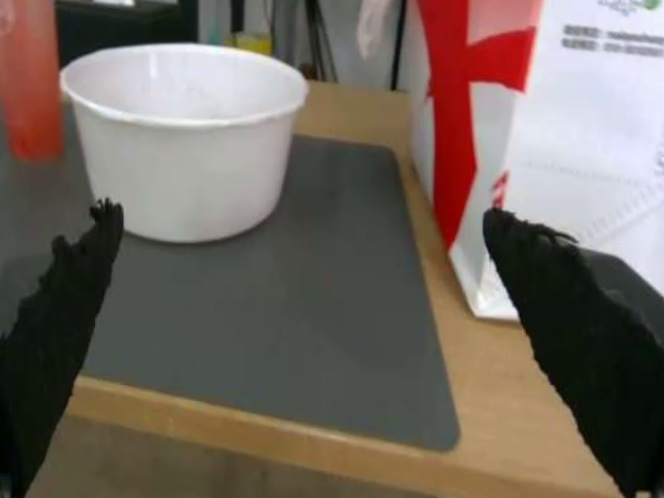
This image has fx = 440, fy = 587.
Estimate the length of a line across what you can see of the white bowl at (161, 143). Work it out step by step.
True size ≈ 17.8 cm
Opposite edges: (82, 143), (289, 143)
Size in the image = 289 - 82 = 207 px
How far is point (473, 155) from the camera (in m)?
0.327
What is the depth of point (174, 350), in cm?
29.7
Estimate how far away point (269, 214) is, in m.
0.428
